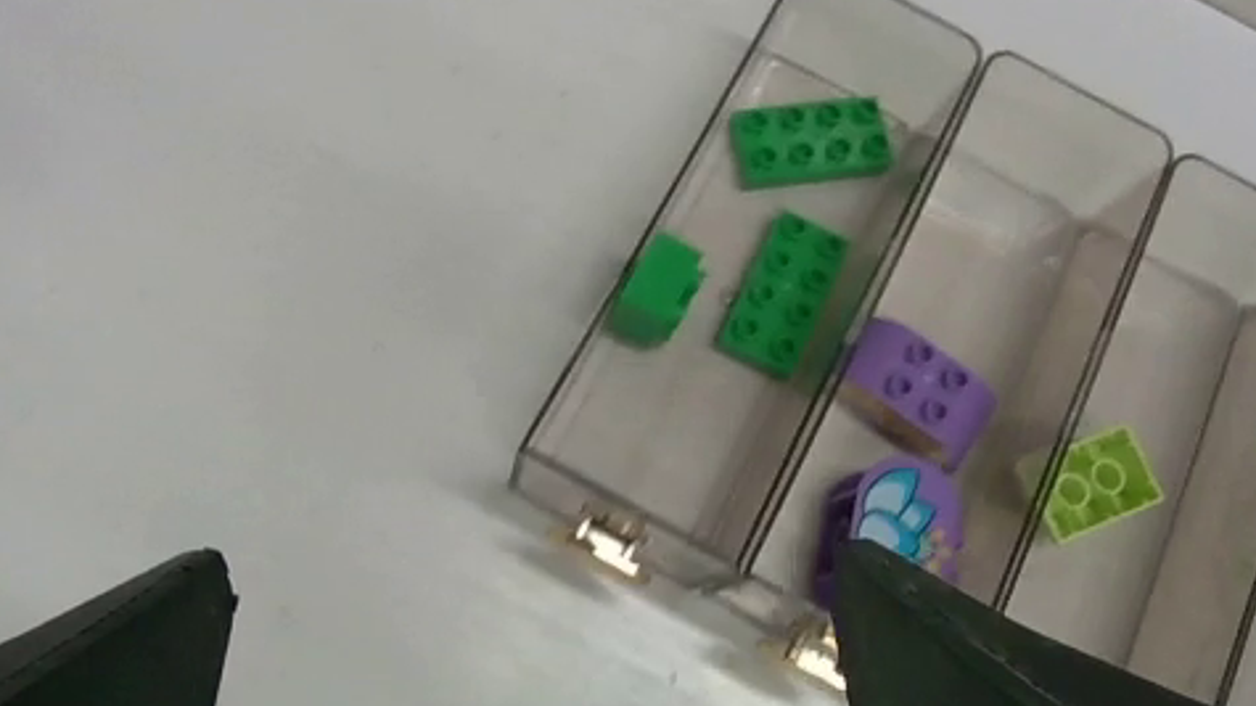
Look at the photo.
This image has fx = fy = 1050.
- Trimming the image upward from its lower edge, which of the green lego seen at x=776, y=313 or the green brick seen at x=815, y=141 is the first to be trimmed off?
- The green lego.
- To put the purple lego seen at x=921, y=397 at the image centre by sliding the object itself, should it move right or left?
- Left.
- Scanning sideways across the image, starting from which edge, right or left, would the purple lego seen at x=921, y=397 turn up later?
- Left.
